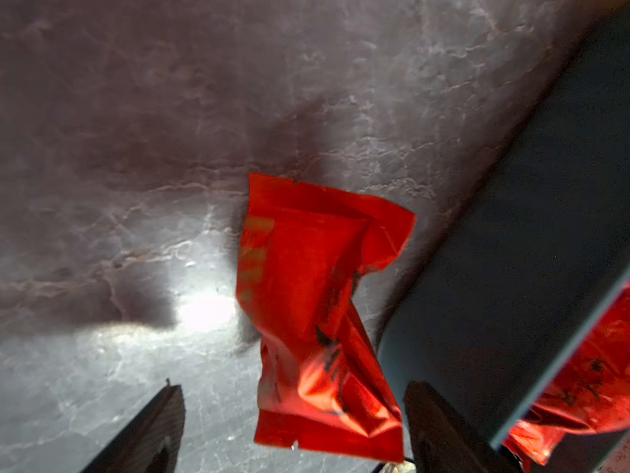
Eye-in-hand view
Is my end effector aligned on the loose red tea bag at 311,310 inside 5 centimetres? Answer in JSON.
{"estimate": true}
